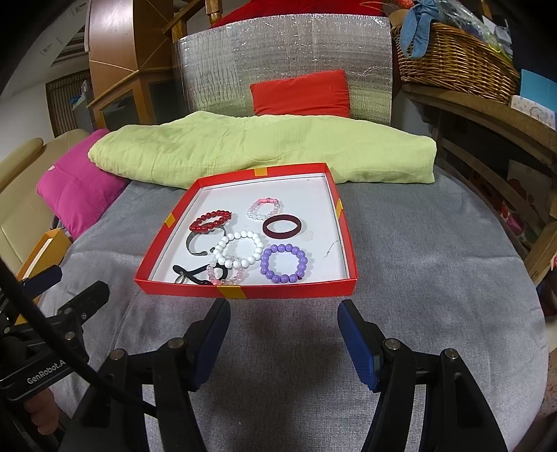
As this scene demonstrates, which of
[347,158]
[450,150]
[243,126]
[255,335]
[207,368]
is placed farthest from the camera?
[450,150]

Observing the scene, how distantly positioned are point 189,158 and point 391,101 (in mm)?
830

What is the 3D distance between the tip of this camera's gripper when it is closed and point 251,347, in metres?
0.084

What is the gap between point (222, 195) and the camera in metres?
0.387

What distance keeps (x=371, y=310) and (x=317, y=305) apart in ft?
0.186

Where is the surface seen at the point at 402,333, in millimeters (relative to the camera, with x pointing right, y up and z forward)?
(117, -86, 172)

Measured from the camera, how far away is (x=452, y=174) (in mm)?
662

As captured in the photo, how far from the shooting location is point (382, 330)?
0.178 metres

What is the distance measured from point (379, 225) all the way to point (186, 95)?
3.493 feet

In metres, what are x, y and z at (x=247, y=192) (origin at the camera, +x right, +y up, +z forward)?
(-0.063, 0.097, 0.378)

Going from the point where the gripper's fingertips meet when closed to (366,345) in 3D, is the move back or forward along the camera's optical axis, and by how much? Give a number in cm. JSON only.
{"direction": "back", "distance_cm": 5.4}

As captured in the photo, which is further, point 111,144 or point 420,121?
point 420,121

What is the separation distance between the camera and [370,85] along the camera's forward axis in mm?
652

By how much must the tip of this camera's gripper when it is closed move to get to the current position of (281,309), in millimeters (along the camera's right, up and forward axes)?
(-2, -29, 80)

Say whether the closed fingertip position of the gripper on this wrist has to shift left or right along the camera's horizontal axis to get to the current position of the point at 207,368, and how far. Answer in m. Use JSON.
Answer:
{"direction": "left", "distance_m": 0.032}

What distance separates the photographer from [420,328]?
0.172 metres

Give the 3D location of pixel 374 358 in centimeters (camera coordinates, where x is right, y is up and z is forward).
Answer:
(3.5, -4.4, 6.9)

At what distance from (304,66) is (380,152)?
66.2 centimetres

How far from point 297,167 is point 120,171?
0.449 meters

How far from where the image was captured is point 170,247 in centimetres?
29.6

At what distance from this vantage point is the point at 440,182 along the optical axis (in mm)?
373

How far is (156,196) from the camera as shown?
439 mm

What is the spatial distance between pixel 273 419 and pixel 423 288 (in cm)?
20.9

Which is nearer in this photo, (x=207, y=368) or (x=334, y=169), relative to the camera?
(x=207, y=368)

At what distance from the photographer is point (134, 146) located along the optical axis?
39.6 cm

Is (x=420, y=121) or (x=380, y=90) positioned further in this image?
(x=420, y=121)

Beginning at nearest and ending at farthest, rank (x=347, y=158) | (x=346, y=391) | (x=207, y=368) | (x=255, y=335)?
(x=207, y=368) → (x=346, y=391) → (x=255, y=335) → (x=347, y=158)
